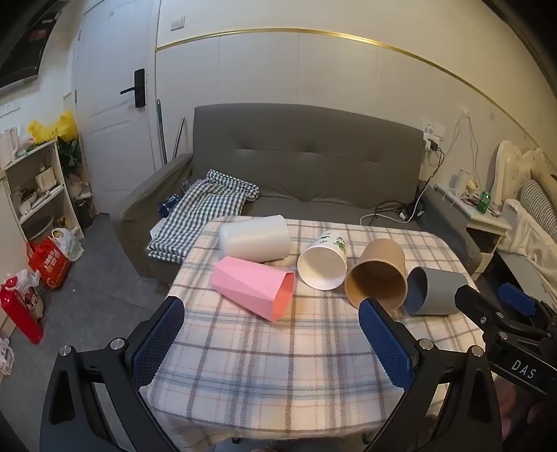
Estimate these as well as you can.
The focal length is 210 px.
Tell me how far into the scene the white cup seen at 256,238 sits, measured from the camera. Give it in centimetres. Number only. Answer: 30.9
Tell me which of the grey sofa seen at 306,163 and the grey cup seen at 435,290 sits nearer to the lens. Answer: grey cup
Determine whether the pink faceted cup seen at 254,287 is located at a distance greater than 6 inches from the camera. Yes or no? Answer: Yes.
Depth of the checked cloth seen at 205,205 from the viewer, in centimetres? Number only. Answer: 80.5
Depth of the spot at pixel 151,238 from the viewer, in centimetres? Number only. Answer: 76.4
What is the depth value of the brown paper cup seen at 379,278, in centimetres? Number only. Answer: 31.4
